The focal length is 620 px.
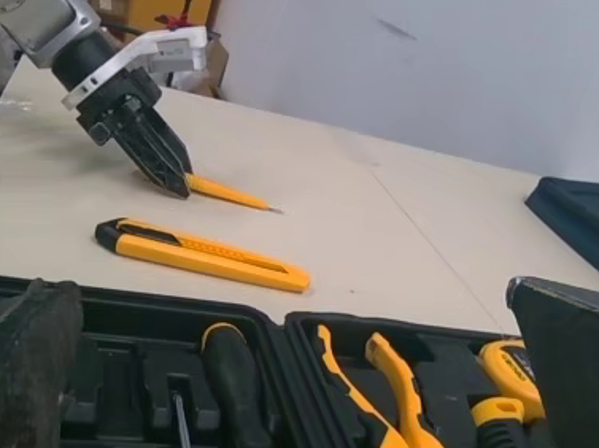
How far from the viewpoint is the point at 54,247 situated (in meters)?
0.377

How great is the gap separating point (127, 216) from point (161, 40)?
13.6 cm

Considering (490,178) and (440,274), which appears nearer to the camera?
(440,274)

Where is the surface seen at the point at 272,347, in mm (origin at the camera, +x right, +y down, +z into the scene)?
(-14, 62, 312)

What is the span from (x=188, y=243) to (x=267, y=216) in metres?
0.112

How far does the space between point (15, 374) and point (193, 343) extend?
0.257 meters

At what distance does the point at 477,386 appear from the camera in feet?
1.114

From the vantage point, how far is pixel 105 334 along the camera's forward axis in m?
0.304

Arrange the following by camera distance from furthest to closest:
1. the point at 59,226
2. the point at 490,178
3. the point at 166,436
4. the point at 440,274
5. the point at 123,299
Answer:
the point at 490,178, the point at 440,274, the point at 59,226, the point at 123,299, the point at 166,436

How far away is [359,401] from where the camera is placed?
0.965ft

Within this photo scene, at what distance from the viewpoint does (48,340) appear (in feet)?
0.265

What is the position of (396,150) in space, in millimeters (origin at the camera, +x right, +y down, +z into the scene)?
(125, -96, 830)

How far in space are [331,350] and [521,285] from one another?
234 mm

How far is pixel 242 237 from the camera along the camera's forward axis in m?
0.467

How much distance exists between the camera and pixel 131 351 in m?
0.302

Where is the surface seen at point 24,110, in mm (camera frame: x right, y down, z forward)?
(-245, -101, 543)

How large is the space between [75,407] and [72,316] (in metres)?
0.170

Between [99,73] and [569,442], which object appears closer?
[569,442]

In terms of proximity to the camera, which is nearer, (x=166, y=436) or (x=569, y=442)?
(x=569, y=442)

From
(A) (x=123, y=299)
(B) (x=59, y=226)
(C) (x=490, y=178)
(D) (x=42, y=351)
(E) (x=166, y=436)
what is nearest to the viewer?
(D) (x=42, y=351)

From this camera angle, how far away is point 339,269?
18.71 inches

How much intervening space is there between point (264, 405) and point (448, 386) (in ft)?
0.351

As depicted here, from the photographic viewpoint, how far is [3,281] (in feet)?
0.938
